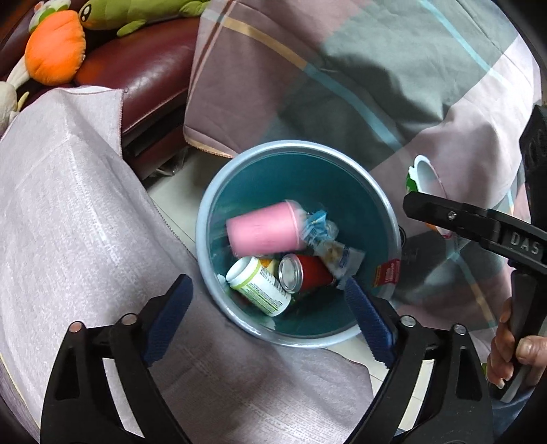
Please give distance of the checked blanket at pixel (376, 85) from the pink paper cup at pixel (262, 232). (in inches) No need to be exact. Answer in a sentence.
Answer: The 3D distance between the checked blanket at pixel (376, 85) and the pink paper cup at pixel (262, 232) comes to 9 in.
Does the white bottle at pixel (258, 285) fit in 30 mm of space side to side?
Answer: no
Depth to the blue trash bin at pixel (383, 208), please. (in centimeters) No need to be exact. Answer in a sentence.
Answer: From the viewpoint of this photo, the blue trash bin at pixel (383, 208) is 24 cm away.
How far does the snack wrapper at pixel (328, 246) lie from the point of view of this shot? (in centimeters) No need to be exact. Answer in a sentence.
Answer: The camera is separated from the snack wrapper at pixel (328, 246) by 26 cm.
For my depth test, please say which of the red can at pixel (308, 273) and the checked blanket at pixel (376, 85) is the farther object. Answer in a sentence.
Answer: Between the red can at pixel (308, 273) and the checked blanket at pixel (376, 85), the more distant from the lens is the red can.
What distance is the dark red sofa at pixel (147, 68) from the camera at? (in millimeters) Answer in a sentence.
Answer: The range from the camera to the dark red sofa at pixel (147, 68) is 310 mm.
